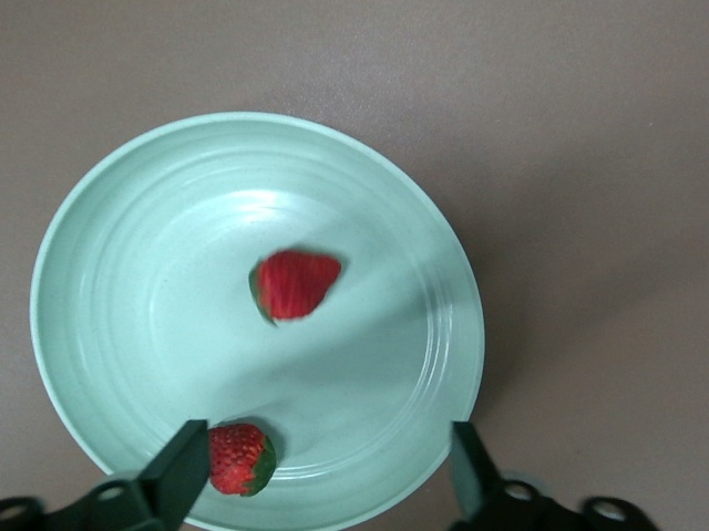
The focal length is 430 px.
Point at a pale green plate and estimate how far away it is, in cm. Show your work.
Location: (450, 277)
Opposite edges: (30, 321), (483, 321)
Size in the image = 483 − 30 = 453 px
Physical size ≈ 19.4 cm
Distance from the camera = focal length × physical size / size in the image = 430 × 19.4 / 453 = 18.4 cm
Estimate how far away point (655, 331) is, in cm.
20.2
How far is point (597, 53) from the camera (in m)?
0.177
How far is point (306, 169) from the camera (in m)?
0.184
